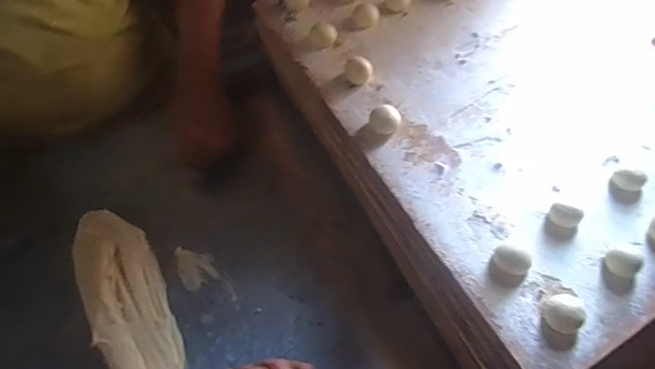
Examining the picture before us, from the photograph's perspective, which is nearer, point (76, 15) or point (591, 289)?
point (591, 289)

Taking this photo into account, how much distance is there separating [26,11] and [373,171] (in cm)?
43.5

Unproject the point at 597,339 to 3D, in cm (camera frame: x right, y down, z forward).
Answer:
(23.3, 13.3, 36.1)

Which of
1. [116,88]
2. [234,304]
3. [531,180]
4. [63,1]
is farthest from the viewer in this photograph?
[116,88]

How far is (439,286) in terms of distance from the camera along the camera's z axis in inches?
16.92

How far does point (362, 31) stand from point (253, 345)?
1.350 feet

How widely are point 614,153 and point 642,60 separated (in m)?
0.18

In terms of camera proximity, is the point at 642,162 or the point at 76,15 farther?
the point at 76,15

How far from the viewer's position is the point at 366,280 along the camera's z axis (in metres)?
0.51

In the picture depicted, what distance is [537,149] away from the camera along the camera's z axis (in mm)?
479

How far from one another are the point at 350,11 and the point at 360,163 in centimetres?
24.3

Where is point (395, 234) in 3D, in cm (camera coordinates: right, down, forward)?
(7.4, 5.3, 46.6)

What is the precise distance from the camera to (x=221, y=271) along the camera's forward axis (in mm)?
534

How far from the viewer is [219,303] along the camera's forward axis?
511 millimetres

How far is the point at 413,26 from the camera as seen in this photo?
0.61 meters

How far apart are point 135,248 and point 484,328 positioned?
0.39 meters

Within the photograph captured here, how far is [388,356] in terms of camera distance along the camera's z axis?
1.529 ft

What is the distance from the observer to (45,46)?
1.914 feet

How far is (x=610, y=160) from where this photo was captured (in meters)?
0.46

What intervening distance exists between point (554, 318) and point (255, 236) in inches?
13.55

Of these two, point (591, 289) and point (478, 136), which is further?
point (478, 136)

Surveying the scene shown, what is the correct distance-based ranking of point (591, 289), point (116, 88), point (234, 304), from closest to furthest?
point (591, 289) < point (234, 304) < point (116, 88)

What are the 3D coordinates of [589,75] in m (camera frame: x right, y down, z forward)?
(0.333, -0.138, 0.539)
